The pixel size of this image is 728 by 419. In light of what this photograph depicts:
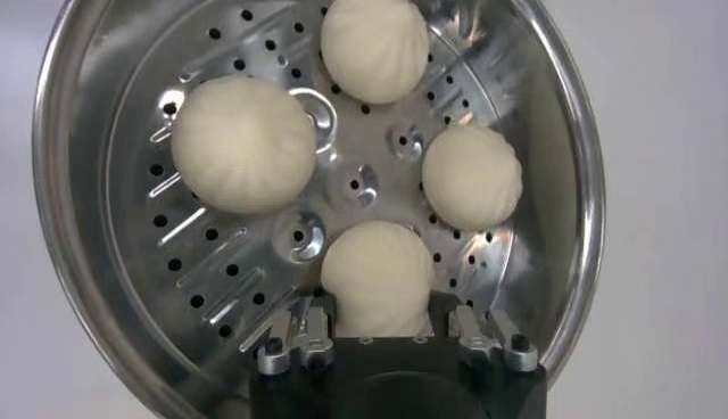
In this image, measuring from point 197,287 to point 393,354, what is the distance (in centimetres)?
12.0

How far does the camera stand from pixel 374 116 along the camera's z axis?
0.263 m

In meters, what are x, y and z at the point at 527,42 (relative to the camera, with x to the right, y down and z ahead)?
(0.108, -0.117, 0.251)

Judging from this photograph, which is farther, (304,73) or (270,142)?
(304,73)

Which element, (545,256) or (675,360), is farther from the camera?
(675,360)

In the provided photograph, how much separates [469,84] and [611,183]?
24.3cm

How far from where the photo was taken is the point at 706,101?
0.378 m

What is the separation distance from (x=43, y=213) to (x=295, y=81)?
0.517 feet

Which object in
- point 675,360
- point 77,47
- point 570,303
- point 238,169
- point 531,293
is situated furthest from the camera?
point 675,360

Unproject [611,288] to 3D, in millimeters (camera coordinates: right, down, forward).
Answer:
(263, 78, 400)

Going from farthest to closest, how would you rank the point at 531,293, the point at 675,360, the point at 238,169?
the point at 675,360, the point at 531,293, the point at 238,169

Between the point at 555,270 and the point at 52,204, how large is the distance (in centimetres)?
26.1

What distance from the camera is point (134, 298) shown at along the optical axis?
194mm

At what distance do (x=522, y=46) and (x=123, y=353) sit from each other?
0.284 meters

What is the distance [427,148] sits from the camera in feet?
0.907

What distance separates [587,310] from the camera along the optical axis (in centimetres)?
22.3

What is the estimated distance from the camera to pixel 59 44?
133 millimetres

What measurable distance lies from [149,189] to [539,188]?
0.825 ft

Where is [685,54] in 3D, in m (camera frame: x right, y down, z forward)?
(0.335, -0.170, 0.390)

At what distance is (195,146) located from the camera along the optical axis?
18.0 centimetres

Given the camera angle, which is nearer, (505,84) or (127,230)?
(127,230)

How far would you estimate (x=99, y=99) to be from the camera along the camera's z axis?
0.183 metres

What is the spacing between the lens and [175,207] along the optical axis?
207 mm
